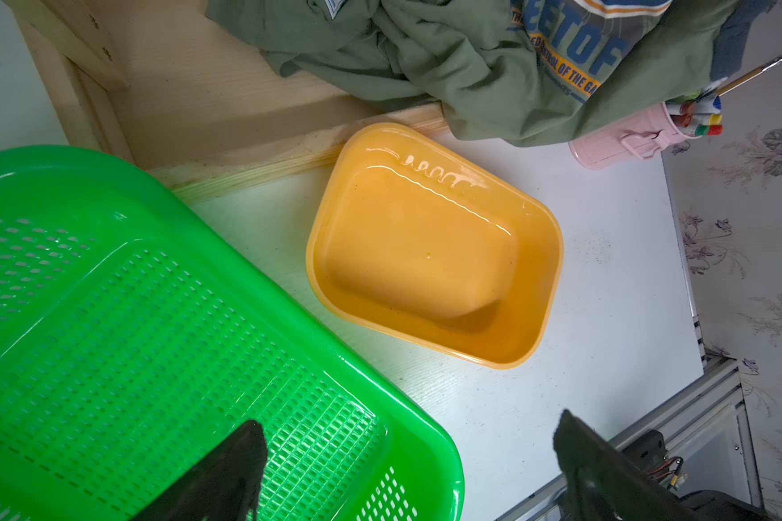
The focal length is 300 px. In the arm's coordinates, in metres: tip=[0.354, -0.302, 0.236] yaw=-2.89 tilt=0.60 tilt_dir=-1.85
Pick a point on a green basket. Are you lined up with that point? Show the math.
Green basket: pixel (151, 343)
Where the gripper would land, going straight down: (356, 347)
Error right in the picture: about -0.159 m
Error up in the picture: about -0.004 m
Picture right, in the arm's axes = (cos(yaw), sin(yaw)) = (cos(-2.89), sin(-2.89)) = (-0.969, -0.249)
Picture up, in the arm's axes = (-sin(yaw), cos(yaw)) = (0.249, -0.969)
Move = error right * picture right + error up * picture up = -0.159 * (-0.969, -0.249) + (-0.004) * (0.249, -0.969) = (0.153, 0.043) m
Goal = tip + move = (0.354, -0.302) + (0.153, 0.043) = (0.507, -0.259) m
Length of the move = sqrt(0.153^2 + 0.043^2) = 0.159 m
Lined up (within 0.02 m)? 0.159 >= 0.02, so no
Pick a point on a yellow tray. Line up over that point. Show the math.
Yellow tray: pixel (437, 250)
Where the gripper would land, going straight down: (356, 347)
Error right in the picture: about 0.103 m
Error up in the picture: about 0.075 m
Picture right, in the arm's axes = (cos(yaw), sin(yaw)) = (cos(-2.89), sin(-2.89)) = (-0.969, -0.249)
Picture up, in the arm's axes = (-sin(yaw), cos(yaw)) = (0.249, -0.969)
Move = error right * picture right + error up * picture up = 0.103 * (-0.969, -0.249) + 0.075 * (0.249, -0.969) = (-0.081, -0.098) m
Goal = tip + move = (0.354, -0.302) + (-0.081, -0.098) = (0.273, -0.400) m
Length of the move = sqrt((-0.081)^2 + (-0.098)^2) = 0.127 m
Already lined up (within 0.02 m)? 0.127 >= 0.02, so no
